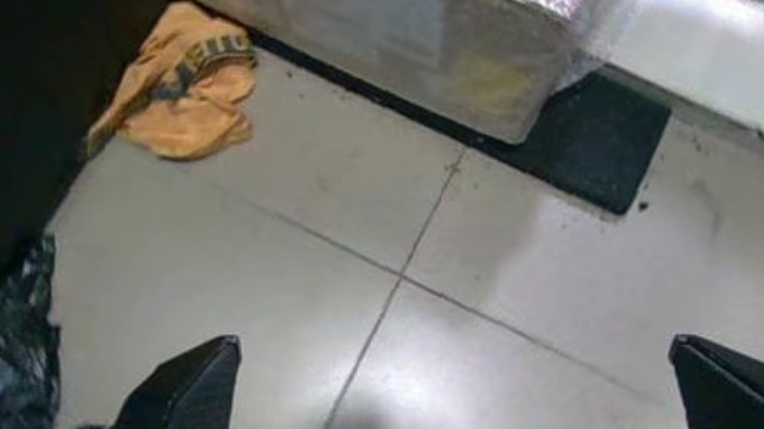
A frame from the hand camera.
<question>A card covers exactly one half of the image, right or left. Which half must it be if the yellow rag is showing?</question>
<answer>Right</answer>
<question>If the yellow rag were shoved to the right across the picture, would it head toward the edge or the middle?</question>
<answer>The middle</answer>
